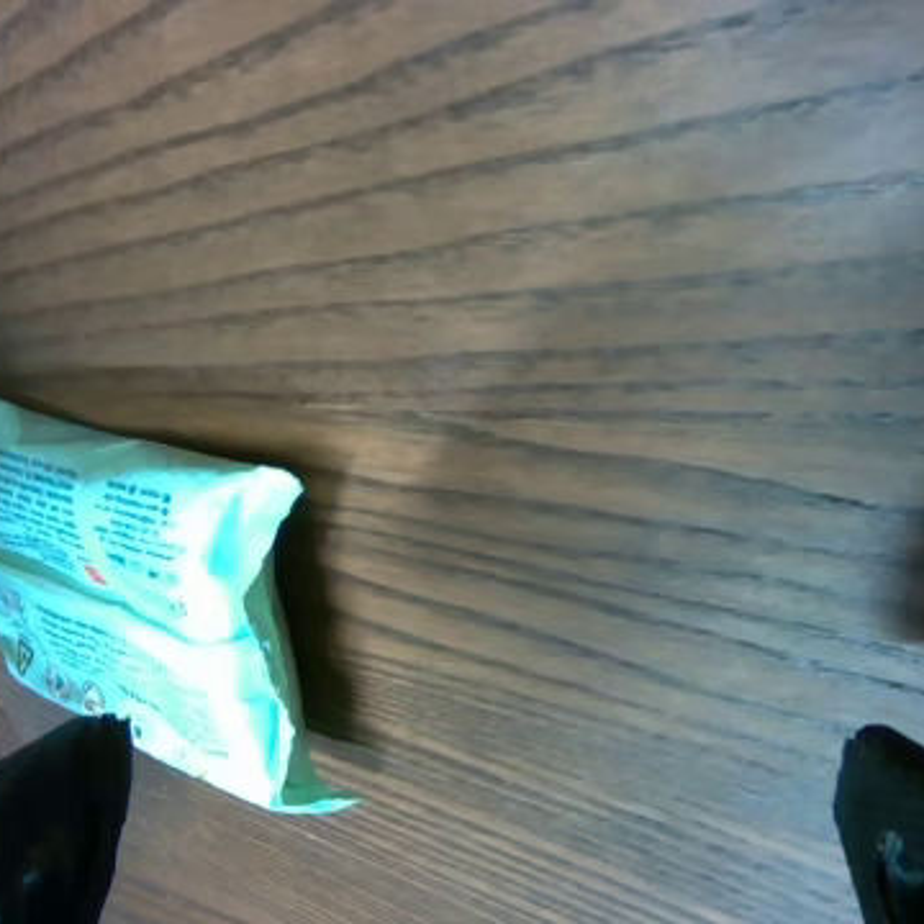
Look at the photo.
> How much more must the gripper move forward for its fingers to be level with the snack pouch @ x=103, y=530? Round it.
approx. 6cm
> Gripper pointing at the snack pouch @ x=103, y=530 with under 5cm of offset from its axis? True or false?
false
